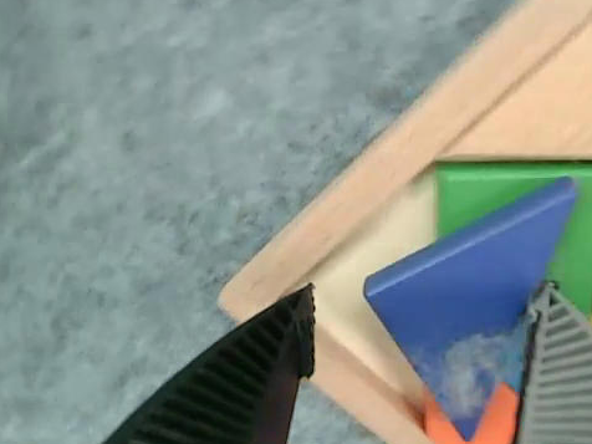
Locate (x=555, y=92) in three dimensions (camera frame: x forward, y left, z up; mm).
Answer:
(107, -51, 25)

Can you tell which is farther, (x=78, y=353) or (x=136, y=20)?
(x=78, y=353)

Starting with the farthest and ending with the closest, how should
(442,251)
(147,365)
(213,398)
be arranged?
(147,365) → (442,251) → (213,398)

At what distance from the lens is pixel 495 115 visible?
11.1 centimetres

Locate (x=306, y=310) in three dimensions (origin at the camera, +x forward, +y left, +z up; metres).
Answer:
(0.124, -0.002, -0.019)

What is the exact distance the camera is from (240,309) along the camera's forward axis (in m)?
0.138

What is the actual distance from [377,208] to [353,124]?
0.020 meters

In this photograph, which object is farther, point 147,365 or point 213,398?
point 147,365

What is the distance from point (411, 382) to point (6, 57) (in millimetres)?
122

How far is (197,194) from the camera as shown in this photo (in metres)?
0.135

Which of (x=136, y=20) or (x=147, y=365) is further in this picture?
(x=147, y=365)

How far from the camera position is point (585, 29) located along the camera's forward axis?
102 mm

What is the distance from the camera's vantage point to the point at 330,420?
0.512 ft

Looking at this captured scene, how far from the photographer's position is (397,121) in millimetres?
120

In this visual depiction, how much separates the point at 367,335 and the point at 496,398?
0.116 feet

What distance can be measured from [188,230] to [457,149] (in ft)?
0.218

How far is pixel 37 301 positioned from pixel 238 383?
77mm

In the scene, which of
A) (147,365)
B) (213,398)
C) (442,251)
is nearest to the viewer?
(213,398)

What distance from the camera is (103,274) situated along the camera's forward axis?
146mm

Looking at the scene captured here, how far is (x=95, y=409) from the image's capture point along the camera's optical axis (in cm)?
16.3

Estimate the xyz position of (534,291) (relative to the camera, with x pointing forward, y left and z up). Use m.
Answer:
(0.116, -0.050, -0.015)

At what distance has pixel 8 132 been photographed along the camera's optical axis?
0.135m

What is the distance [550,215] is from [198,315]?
0.089 metres
